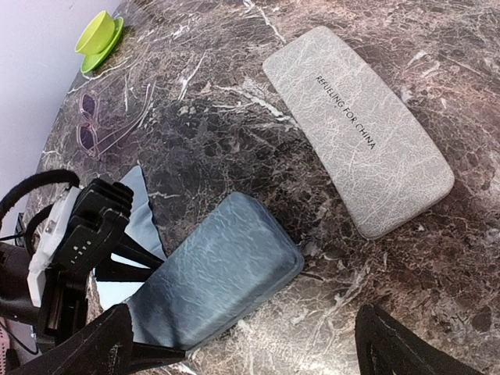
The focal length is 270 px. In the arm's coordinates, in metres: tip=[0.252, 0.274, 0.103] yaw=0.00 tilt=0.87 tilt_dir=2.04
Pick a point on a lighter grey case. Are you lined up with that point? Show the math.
Lighter grey case: pixel (387, 169)
Where the gripper would land, going straight down: (308, 298)
Error right in the image ≈ 0.061 m
Error up in the image ≈ 0.072 m
Image right, in the arm's axes = (cos(yaw), sin(yaw)) = (cos(0.00), sin(0.00)) = (1.000, 0.000)
Image up, in the arm's axes = (-sin(yaw), cos(yaw)) = (0.000, 1.000)
Move = error right × image right + error up × image up = 0.061 × (1.000, 0.000) + 0.072 × (0.000, 1.000) = (0.061, 0.072) m
Goal = tip + move = (0.252, 0.274) + (0.061, 0.072) = (0.313, 0.346) m
Length of the move = √(0.061² + 0.072²) = 0.094 m
Lined up (within 0.02 m)? 0.094 ≥ 0.02, so no
